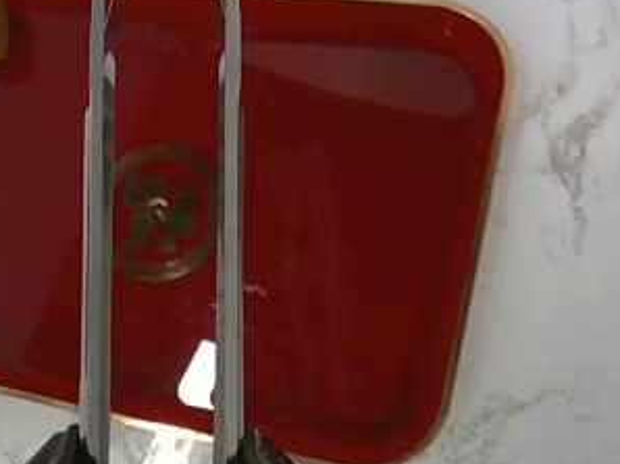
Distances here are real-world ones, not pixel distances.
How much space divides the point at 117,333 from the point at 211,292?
0.041 metres

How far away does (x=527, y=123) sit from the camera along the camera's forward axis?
314 mm

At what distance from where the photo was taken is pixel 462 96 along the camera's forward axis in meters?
0.316

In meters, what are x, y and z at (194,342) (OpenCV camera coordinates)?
(-0.044, 0.042, 0.309)

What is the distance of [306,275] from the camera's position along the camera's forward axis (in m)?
0.310

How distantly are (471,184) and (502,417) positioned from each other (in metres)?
0.082

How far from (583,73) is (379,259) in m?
0.095

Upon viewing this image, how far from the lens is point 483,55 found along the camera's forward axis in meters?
0.304

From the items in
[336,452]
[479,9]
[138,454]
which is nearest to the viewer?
[336,452]

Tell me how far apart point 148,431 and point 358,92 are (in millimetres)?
152

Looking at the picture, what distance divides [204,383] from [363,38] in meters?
0.143

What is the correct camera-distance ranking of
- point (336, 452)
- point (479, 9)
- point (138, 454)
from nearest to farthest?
point (336, 452), point (138, 454), point (479, 9)

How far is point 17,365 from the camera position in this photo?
314 mm

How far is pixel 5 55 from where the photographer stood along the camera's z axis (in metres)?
0.337

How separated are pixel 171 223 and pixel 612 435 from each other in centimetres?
17.5

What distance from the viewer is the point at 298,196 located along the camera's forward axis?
0.316 metres

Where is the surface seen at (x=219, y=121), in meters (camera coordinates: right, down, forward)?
(-0.036, -0.042, 0.322)

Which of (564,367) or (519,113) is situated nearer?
(564,367)

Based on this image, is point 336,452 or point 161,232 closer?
point 336,452

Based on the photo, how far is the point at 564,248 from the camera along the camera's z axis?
304 millimetres

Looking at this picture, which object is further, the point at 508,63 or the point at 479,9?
the point at 479,9

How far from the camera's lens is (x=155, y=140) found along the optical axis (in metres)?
0.327

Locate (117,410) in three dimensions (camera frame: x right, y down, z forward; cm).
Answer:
(-7.2, 6.7, 29.4)
